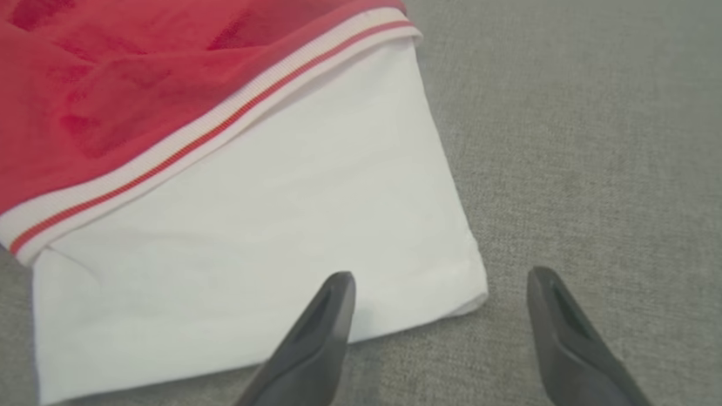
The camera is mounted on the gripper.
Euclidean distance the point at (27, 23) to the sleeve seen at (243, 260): 7.0 inches
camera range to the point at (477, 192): 5.3 inches
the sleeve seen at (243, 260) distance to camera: 5.1 inches
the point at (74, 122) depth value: 6.6 inches
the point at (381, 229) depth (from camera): 5.0 inches
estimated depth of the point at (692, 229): 4.4 inches
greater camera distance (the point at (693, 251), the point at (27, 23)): the point at (27, 23)
